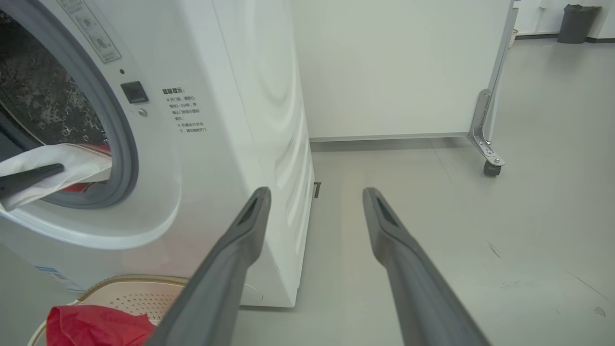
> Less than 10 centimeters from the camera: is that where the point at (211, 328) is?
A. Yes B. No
A. Yes
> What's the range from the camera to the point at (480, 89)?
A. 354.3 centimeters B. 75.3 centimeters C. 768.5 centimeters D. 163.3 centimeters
B. 75.3 centimeters
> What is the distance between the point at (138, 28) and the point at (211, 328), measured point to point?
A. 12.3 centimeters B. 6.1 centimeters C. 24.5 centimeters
C. 24.5 centimeters
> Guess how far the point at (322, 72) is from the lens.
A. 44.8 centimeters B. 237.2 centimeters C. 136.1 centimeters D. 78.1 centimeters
D. 78.1 centimeters
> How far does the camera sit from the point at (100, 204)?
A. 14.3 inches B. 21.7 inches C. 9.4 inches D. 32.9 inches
A. 14.3 inches
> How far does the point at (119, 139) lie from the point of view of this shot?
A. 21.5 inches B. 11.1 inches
B. 11.1 inches
